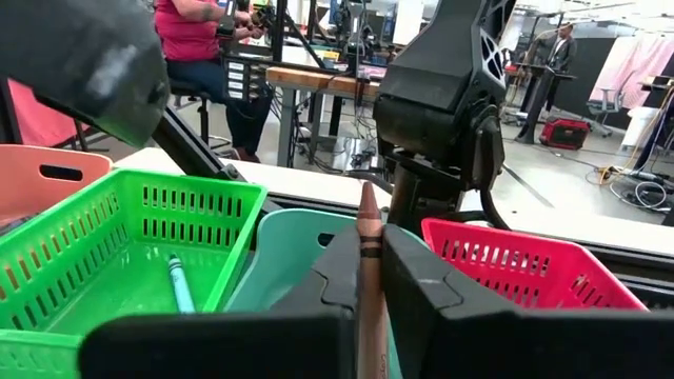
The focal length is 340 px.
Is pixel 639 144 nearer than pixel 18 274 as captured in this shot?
No

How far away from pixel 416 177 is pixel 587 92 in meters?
5.473

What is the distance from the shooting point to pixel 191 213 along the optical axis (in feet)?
0.840

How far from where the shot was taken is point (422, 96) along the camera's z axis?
0.737ft

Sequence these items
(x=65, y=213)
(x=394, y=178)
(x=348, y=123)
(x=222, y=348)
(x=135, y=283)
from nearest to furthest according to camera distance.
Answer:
(x=222, y=348)
(x=65, y=213)
(x=135, y=283)
(x=394, y=178)
(x=348, y=123)

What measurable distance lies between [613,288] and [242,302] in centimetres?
21.0

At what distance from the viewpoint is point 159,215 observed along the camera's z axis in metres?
0.256

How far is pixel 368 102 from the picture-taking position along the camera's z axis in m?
1.408

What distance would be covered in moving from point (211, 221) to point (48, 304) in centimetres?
10.3

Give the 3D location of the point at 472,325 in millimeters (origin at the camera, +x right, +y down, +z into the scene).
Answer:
(20, 20, 50)

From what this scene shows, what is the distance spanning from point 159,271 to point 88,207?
60mm

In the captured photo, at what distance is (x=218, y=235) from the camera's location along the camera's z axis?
0.855ft

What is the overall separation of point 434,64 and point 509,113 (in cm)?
543.9

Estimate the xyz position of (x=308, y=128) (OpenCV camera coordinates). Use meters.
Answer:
(-0.200, -0.431, 2.484)

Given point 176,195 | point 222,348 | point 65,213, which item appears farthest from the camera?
point 176,195

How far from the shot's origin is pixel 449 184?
0.253 metres

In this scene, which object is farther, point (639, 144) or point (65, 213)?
point (639, 144)

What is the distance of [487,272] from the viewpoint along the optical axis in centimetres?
24.1

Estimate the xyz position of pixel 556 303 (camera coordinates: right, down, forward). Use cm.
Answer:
(15.2, 7.9, 23.3)

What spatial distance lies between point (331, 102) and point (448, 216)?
275.5 cm

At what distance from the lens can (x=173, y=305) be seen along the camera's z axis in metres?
0.208

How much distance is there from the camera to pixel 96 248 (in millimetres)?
220

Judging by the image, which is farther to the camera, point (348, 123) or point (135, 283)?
point (348, 123)
